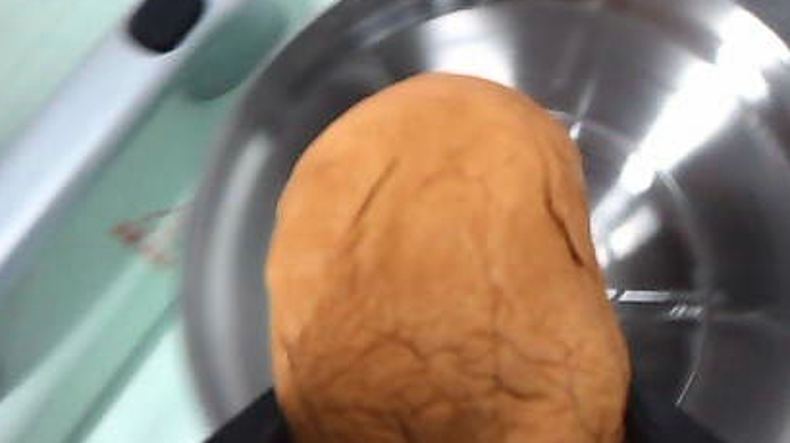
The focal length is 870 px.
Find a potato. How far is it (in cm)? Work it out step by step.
Location: (451, 366)
Edges: (274, 382), (628, 361)
Apparent size = √((628 − 274)² + (382 − 361)²) = 355 px
Real size ≈ 4.6 cm
Distance from the camera = focal length × real size / apparent size = 870 × 4.6 / 355 = 11.3 cm
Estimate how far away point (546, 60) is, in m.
0.23
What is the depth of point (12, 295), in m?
0.23
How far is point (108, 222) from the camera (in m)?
0.25
